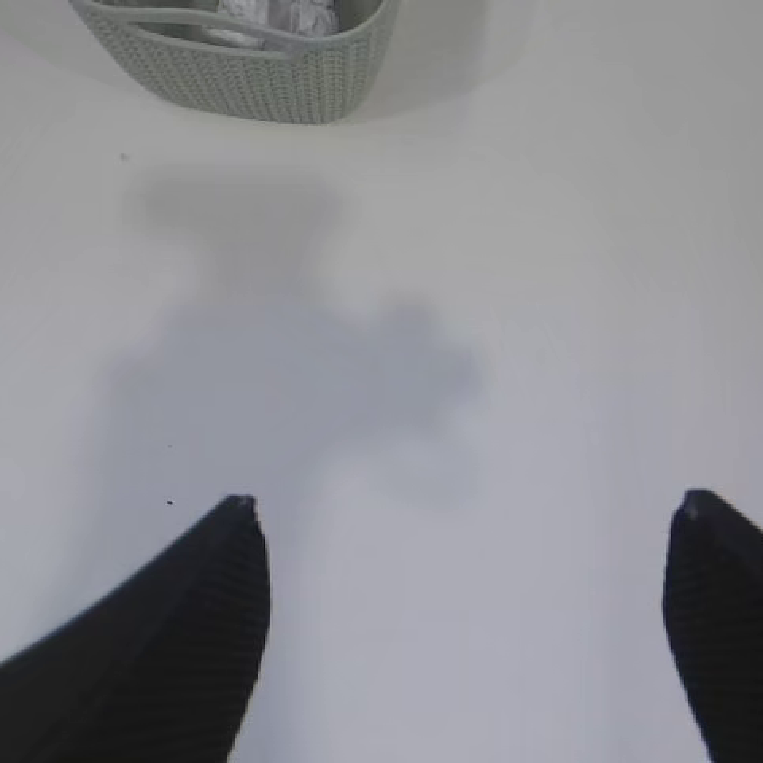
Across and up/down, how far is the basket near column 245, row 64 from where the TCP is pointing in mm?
93 mm left; 44 mm up
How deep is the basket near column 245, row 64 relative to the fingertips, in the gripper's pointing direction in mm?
280 mm
